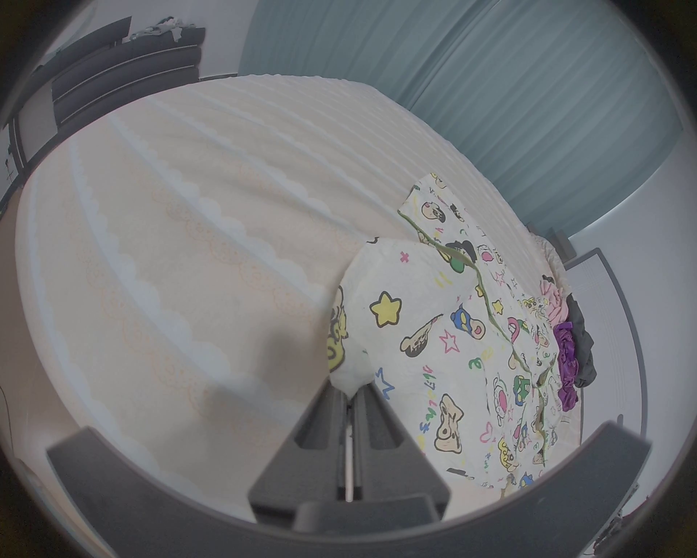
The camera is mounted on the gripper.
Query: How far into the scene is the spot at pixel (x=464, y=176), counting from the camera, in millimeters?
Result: About 556 millimeters
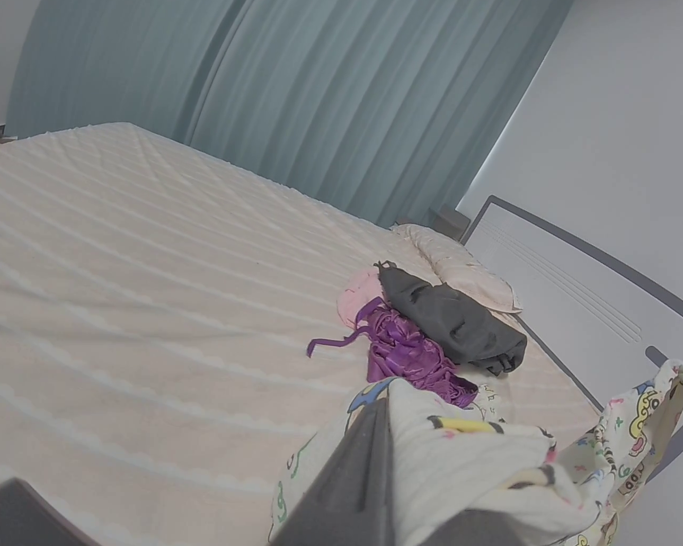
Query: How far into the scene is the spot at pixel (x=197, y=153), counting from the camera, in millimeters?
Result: About 1139 millimeters
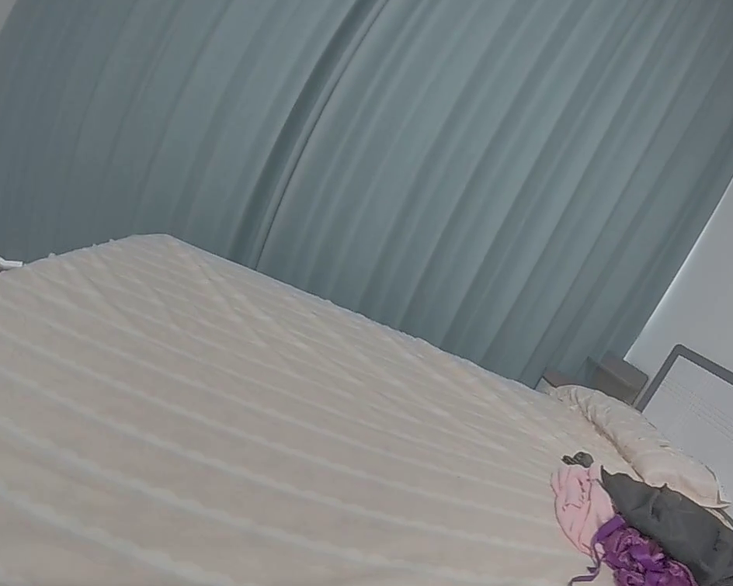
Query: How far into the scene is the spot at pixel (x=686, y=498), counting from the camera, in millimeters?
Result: About 597 millimeters
